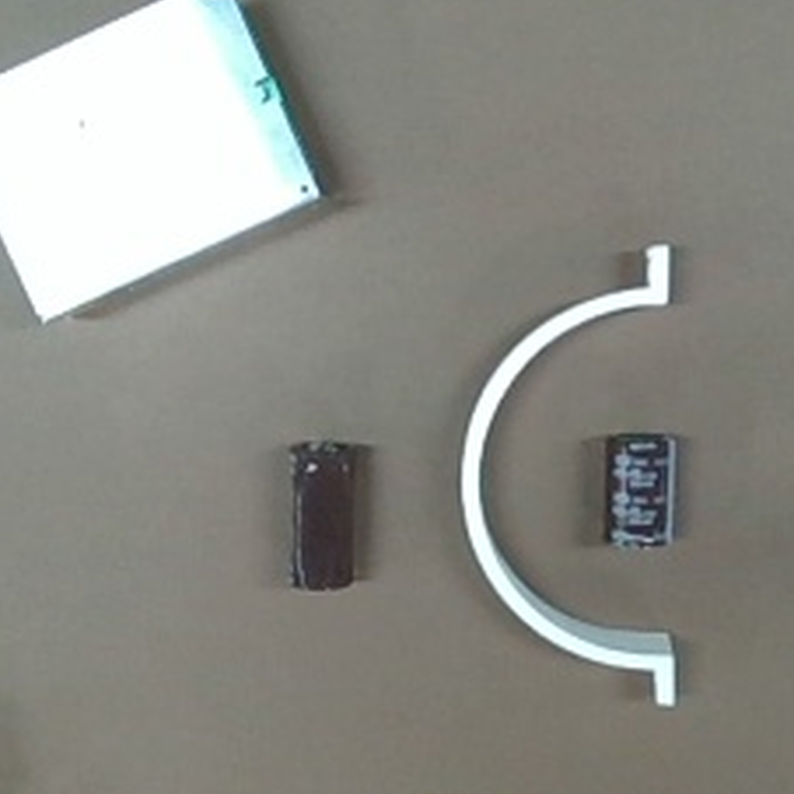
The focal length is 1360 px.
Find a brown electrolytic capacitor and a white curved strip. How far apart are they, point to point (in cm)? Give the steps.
Brown electrolytic capacitor: at (327, 466), depth ≈ 58.6 cm
White curved strip: at (645, 652), depth ≈ 59.7 cm
Offset across the image ≈ 16.1 cm
Depth offset = 59.7 - 58.6 = 1.1 cm
Total distance = √(offset across the image² + depth offset²) = √(16.1² + 1.1²) = 16.1 cm
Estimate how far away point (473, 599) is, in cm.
61.7
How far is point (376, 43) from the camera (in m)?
0.588
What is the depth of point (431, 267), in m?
0.599
